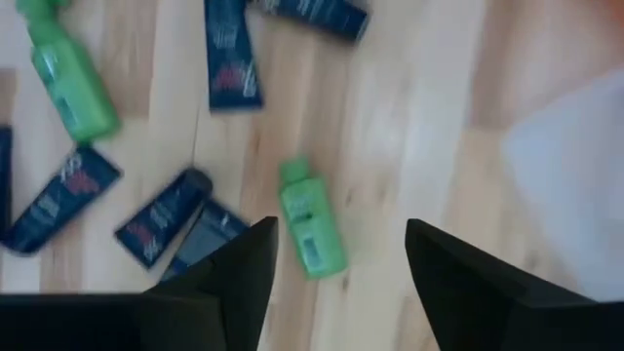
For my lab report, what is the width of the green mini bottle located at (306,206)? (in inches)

1.5 inches.

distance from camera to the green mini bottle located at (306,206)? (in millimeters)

253 millimeters.

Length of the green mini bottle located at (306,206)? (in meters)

0.098 meters.

